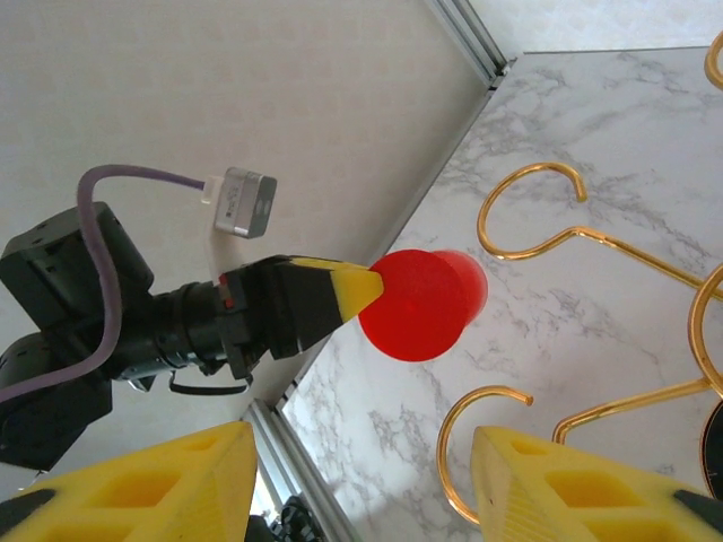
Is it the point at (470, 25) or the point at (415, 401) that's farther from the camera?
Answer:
The point at (470, 25)
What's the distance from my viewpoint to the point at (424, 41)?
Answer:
Roughly 71.7 cm
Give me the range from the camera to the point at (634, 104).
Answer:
Roughly 53.7 cm
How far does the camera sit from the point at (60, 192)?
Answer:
Roughly 52.5 cm
